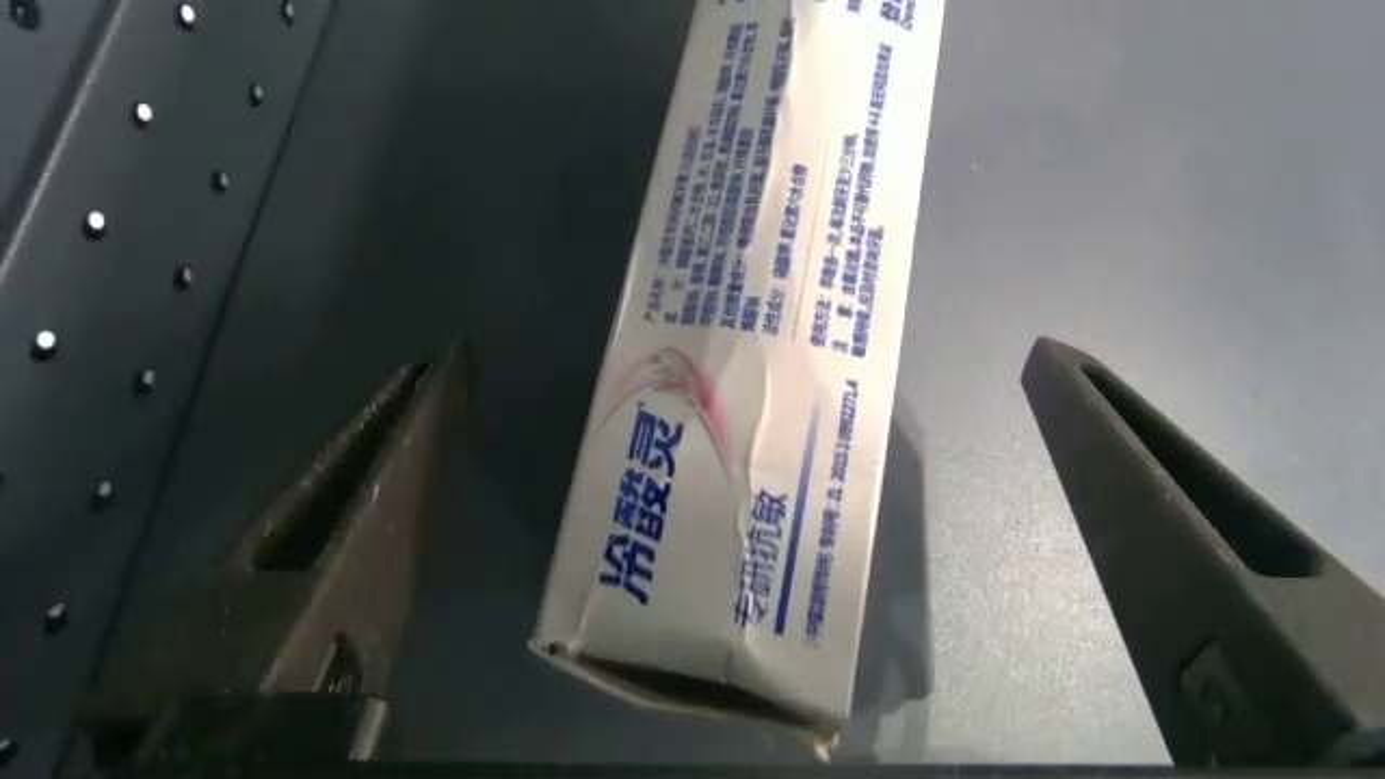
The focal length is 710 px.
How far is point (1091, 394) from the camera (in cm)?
10.2
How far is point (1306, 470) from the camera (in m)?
0.146
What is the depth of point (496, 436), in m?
0.160
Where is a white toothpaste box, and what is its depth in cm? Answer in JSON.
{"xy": [704, 596], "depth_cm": 9.0}
